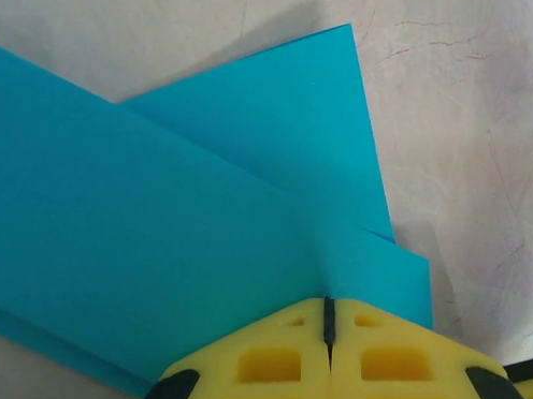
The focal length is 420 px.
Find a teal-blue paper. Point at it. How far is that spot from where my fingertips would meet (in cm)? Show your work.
Where the fingertips would meet: pixel (329, 323), depth ~ 9.3 cm
Teal-blue paper: pixel (130, 235), depth ~ 6.4 cm
Forward = object depth - fingertip depth = 6.4 - 9.3 = -2.9 cm
Right of the fingertips ~ -3.0 cm
Down from the fingertips ~ -2.4 cm
Total distance = sqrt(forward**2 + right**2 + down**2) = sqrt((-2.9)**2 + (-3.0)**2 + (-2.4)**2) = 4.8 cm
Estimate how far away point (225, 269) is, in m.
0.074
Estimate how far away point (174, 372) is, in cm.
6.2
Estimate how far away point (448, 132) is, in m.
0.121
